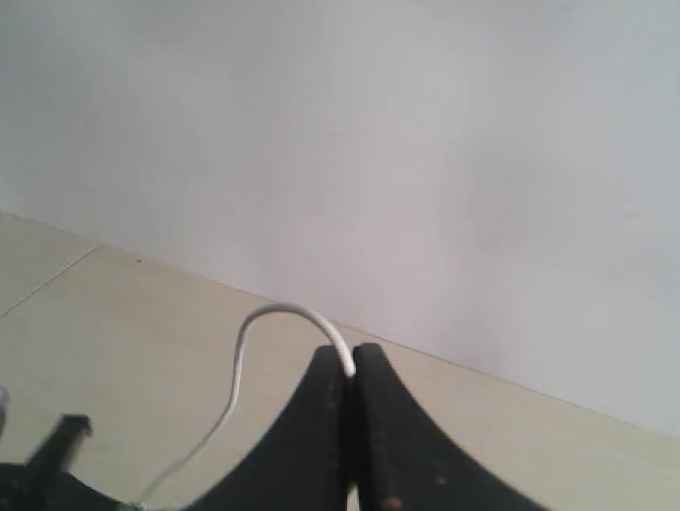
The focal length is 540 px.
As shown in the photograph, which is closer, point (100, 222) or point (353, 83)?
point (353, 83)

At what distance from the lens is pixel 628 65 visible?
496 mm

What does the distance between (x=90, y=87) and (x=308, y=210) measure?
413 millimetres

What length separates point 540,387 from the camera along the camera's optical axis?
0.802 m

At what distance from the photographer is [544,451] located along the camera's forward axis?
73.8cm

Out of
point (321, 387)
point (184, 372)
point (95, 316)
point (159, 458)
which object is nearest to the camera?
point (321, 387)

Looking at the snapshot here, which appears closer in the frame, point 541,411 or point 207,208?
point 541,411

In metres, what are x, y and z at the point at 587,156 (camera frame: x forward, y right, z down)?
(0.564, 0.257, -0.103)

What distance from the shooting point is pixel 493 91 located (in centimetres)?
56.9

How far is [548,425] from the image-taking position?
30.26 inches

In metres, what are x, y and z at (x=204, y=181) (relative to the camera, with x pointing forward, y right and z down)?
(0.878, -0.220, -0.120)

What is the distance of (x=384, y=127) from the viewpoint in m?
0.658

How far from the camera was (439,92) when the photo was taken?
0.599m

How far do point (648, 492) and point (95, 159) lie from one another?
0.990m

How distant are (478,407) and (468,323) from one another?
0.121 metres

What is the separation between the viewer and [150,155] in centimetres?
90.1

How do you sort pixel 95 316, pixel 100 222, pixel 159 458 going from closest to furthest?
1. pixel 159 458
2. pixel 95 316
3. pixel 100 222

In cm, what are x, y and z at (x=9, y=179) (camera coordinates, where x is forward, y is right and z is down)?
(116.3, -70.4, -16.3)

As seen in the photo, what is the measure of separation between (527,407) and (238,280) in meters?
0.527

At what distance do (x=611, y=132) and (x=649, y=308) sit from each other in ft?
0.733

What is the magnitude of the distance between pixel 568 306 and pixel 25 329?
0.884m

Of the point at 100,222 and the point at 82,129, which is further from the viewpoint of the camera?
the point at 100,222

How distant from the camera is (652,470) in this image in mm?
709
